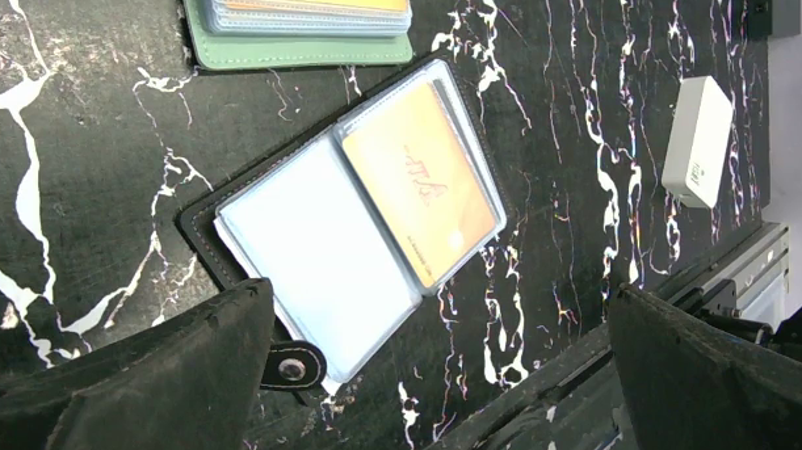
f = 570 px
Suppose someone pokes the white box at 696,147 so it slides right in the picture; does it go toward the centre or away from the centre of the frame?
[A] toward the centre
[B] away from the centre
B
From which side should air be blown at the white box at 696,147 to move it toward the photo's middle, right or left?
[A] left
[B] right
B
